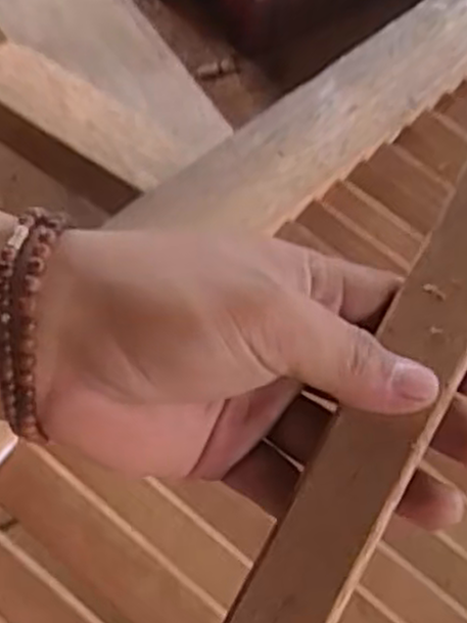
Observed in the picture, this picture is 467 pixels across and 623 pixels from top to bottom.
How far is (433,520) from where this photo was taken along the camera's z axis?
23.6 cm

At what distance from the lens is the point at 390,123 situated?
0.535m

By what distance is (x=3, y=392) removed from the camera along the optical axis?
0.229 meters

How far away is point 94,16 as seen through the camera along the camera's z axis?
761 millimetres

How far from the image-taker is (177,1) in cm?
92.9

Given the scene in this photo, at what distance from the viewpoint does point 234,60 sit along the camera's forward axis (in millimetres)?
851

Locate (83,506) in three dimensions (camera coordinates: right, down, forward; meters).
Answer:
(-0.068, 0.088, 0.347)

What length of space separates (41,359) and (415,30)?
45.5 cm

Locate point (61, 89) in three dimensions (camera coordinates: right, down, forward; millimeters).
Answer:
(-112, -141, 559)

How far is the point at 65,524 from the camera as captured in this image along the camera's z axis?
13.59 inches

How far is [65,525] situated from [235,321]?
176 mm

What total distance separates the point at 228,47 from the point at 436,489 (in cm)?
69.0

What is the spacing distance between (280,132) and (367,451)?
0.999ft

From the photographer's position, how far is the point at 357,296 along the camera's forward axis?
26.3 cm

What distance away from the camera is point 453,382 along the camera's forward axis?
0.246 meters

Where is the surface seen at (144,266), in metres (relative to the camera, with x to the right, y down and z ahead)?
(-0.024, -0.011, 0.222)
